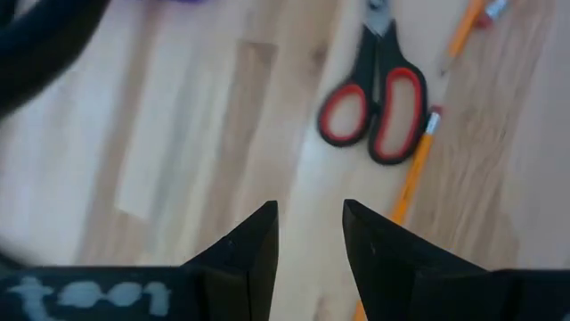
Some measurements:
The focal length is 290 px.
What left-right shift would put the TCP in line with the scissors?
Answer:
Close to 6 centimeters right.
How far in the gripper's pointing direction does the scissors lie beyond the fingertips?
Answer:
Around 12 centimeters forward.
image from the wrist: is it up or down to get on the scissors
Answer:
The gripper should go up.
